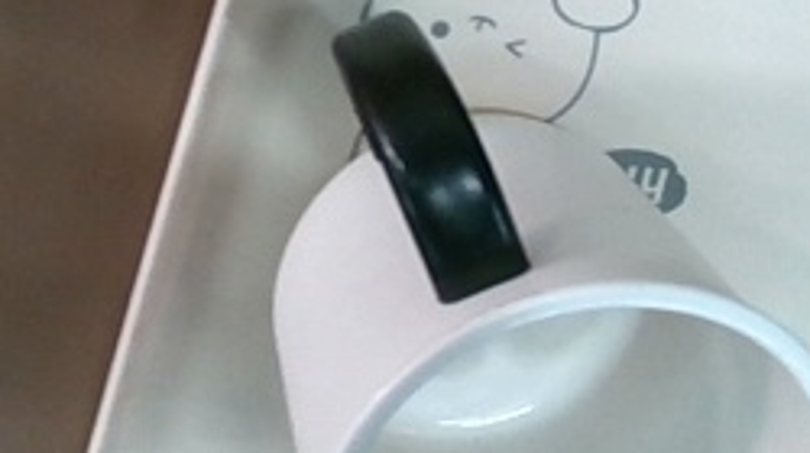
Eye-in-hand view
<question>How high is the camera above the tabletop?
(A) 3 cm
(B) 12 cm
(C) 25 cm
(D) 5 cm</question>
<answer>(C)</answer>
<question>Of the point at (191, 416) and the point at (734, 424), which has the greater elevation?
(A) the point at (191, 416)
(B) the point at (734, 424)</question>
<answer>(B)</answer>
